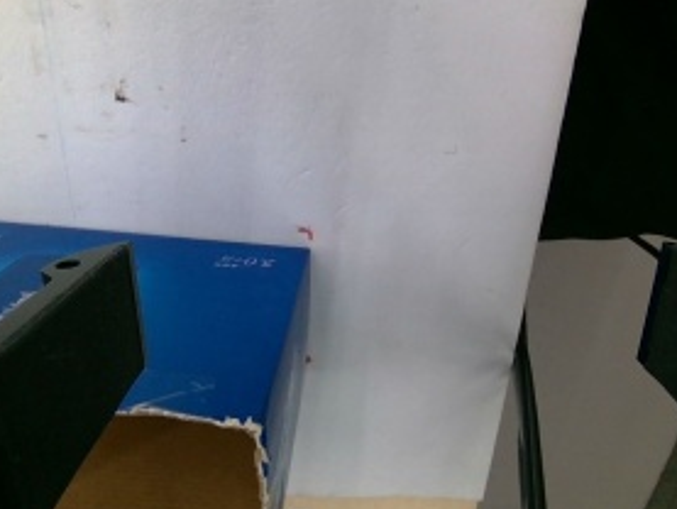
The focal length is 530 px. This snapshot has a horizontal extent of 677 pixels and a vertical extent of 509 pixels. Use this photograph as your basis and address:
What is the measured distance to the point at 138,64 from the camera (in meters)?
0.304

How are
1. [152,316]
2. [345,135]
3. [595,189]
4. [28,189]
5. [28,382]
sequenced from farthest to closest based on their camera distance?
[595,189] → [28,189] → [345,135] → [152,316] → [28,382]

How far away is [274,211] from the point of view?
33.4 centimetres

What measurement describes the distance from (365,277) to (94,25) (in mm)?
217

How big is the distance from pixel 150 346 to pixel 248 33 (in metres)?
0.177

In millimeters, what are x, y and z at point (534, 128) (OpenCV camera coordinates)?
(114, -73, 307)

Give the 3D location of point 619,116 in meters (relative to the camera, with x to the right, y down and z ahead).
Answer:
(0.196, -0.096, 0.364)

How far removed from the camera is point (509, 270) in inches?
13.46

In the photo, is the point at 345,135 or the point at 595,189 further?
the point at 595,189

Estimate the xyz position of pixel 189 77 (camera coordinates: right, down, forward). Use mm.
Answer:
(-86, -102, 305)

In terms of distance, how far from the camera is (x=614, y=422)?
108.6 cm

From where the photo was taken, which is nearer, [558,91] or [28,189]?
[558,91]

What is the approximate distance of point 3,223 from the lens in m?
0.342

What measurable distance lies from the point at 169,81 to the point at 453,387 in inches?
10.84

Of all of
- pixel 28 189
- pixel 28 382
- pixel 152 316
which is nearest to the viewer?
pixel 28 382

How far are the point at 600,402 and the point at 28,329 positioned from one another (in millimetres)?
1184

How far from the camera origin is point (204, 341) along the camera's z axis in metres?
0.239

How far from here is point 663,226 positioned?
15.73 inches

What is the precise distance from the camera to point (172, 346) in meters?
0.235

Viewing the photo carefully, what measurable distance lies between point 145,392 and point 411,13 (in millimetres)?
231

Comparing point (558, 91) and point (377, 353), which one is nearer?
point (558, 91)

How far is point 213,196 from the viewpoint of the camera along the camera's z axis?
1.091 ft
